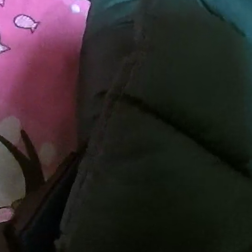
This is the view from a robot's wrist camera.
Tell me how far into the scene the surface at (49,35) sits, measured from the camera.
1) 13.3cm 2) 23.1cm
1)
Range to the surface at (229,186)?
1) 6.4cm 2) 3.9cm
1)
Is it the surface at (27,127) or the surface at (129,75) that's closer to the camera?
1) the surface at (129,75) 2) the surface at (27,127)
1)
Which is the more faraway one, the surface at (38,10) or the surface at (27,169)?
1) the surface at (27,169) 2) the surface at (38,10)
2)
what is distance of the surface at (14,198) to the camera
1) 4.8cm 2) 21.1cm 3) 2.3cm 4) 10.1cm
4)
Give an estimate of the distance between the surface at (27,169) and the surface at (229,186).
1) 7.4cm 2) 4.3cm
1)
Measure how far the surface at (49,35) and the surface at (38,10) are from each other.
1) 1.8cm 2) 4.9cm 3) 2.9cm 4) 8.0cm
1)
